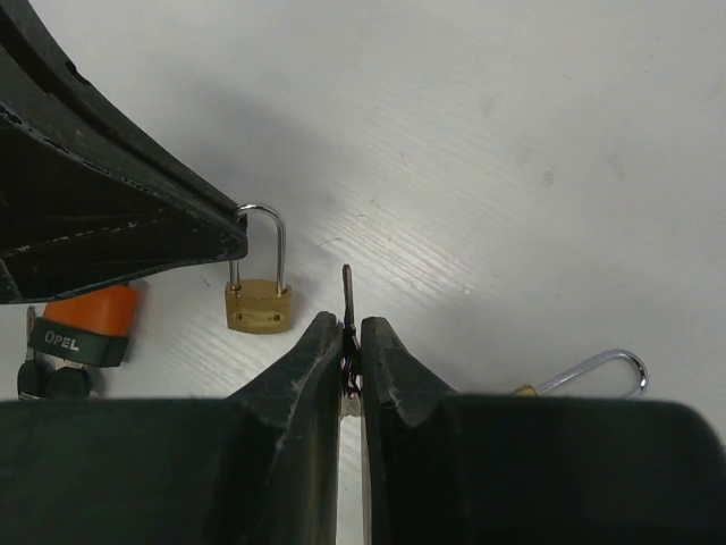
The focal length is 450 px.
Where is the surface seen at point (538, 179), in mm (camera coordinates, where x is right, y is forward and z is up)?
(86, 215, 43)

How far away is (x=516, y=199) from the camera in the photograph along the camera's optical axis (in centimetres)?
21.6

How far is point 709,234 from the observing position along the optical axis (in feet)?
0.656

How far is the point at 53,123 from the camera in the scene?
0.124m

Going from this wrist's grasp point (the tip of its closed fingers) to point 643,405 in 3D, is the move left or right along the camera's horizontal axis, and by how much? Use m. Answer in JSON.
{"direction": "right", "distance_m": 0.024}

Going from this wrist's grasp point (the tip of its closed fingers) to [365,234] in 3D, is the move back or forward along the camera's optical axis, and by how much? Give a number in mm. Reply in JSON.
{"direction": "forward", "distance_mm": 76}

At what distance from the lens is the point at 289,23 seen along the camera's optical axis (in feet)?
0.806

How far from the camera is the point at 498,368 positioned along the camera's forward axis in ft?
0.685

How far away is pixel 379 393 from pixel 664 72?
8.83 inches

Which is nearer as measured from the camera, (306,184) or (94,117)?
(94,117)

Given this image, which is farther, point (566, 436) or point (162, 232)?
point (162, 232)

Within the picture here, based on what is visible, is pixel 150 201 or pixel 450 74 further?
pixel 450 74

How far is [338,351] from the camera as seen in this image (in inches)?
4.52

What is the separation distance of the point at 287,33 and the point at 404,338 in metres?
0.178

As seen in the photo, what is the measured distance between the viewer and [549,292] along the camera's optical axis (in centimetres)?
20.9

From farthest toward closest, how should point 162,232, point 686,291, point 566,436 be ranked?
point 686,291 → point 162,232 → point 566,436

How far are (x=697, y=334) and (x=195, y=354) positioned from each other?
0.789 feet

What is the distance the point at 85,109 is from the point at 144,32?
0.155 meters

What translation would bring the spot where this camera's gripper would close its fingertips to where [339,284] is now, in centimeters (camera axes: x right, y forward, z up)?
(-0.8, 7.6, 1.1)

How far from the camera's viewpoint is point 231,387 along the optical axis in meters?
0.229

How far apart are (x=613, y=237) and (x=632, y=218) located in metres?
0.013

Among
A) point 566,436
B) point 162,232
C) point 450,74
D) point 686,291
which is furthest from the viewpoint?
point 450,74

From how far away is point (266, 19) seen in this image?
24.8cm

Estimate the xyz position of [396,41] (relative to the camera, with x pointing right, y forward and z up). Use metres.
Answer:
(0.019, 0.234, 0.120)

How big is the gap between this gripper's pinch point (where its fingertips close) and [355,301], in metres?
0.074

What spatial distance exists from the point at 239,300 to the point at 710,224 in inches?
8.60

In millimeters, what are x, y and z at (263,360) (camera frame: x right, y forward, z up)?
(-49, 228, -47)
